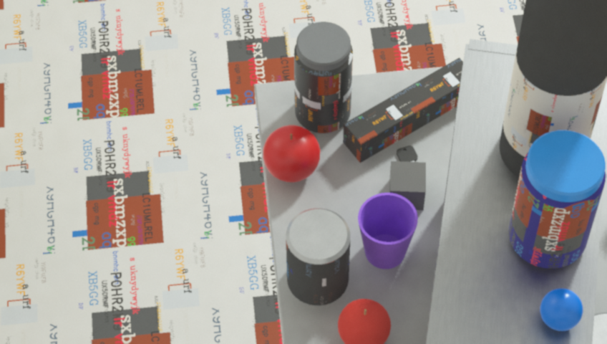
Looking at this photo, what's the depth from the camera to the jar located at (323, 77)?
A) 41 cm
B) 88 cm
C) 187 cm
C
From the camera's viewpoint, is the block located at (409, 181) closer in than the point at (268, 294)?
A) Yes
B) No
A
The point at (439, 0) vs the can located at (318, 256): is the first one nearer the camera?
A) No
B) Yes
A
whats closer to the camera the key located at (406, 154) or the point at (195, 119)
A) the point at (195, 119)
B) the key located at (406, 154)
B
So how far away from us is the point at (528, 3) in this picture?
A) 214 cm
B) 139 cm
B
